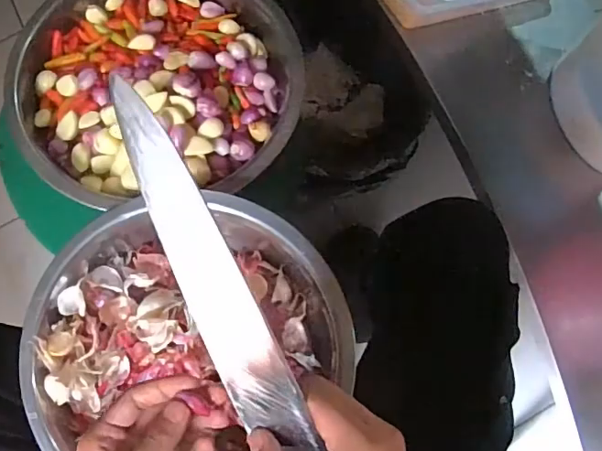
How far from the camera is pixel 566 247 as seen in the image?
807mm

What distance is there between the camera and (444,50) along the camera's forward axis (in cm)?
80.2

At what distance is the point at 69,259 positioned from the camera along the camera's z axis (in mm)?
473

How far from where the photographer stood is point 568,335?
2.556ft

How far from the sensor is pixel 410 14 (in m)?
0.75

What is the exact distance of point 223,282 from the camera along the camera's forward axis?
0.889 ft

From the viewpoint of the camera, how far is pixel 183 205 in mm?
259
